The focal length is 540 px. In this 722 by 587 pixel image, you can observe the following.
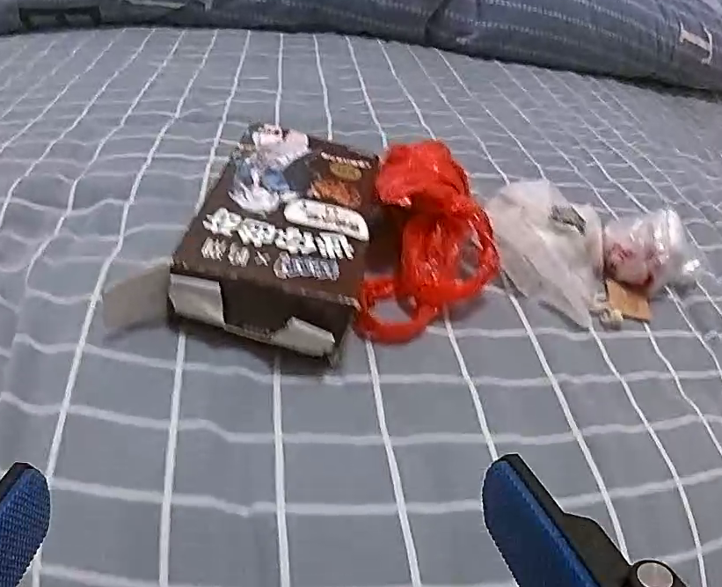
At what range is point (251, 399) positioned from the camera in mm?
245

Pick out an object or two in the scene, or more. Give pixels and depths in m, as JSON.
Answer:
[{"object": "bed", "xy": [269, 563], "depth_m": 0.183}, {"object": "dark brown carton", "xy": [282, 260], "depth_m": 0.254}, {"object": "crumpled red plastic bag", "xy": [423, 251], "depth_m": 0.313}]

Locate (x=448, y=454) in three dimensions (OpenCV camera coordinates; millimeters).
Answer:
(41, 72, 236)

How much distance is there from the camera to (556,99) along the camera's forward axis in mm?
717

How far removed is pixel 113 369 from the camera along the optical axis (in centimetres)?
23.1

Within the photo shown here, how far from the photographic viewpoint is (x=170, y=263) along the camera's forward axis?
9.44 inches

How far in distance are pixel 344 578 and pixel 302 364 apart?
114 millimetres

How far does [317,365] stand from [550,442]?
12.4 cm

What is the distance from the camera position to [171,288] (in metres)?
0.245

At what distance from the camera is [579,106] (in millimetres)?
709

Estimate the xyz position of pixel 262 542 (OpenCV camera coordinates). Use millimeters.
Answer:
(-35, 95, 188)

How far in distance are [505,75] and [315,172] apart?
1.917ft

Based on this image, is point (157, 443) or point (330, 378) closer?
point (157, 443)

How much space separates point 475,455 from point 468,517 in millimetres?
34

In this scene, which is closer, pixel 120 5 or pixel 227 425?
pixel 227 425

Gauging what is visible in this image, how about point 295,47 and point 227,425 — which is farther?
point 295,47

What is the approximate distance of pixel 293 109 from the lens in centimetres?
52.1

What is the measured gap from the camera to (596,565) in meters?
0.074
